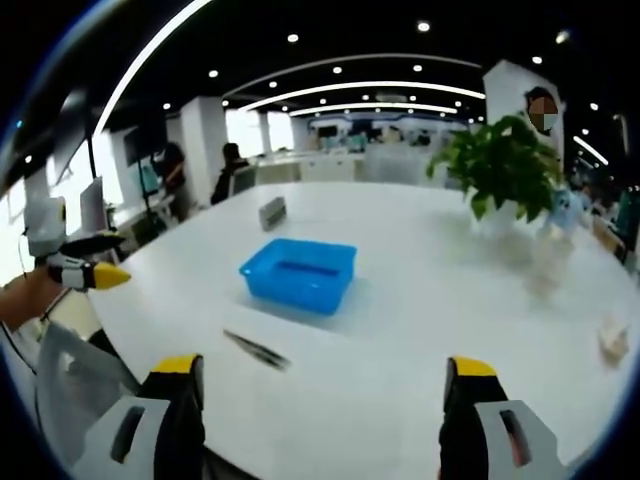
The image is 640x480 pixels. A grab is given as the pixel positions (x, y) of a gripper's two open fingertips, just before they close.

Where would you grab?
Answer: [[329, 282], [362, 289]]

